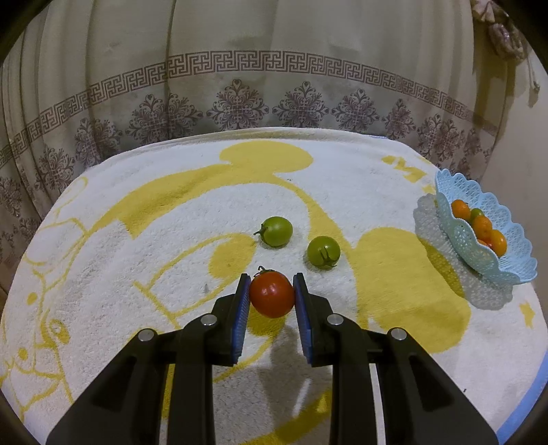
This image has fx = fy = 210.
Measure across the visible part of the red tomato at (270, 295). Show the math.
True span ~ 2.6 cm
Edge pixels: (262, 314), (282, 273)
Span in pixels = sqrt((282 - 262)**2 + (314 - 273)**2) = 46 px
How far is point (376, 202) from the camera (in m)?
0.254
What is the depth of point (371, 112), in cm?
46.9
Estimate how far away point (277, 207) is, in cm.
24.1
